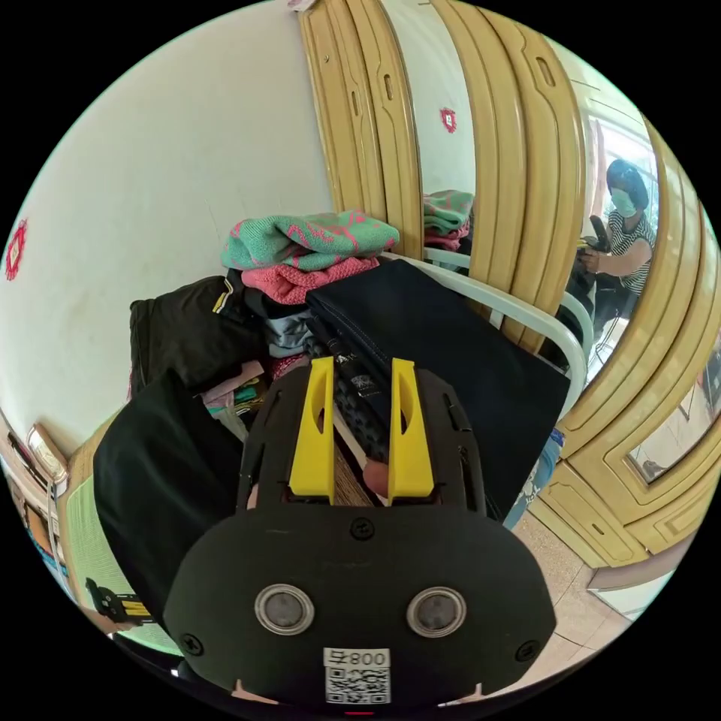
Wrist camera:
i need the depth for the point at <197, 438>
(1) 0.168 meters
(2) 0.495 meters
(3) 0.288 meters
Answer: 1
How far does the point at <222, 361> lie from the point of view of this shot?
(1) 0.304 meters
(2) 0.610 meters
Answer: 1
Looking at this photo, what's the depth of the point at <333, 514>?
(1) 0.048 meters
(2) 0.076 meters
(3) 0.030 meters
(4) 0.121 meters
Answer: 1
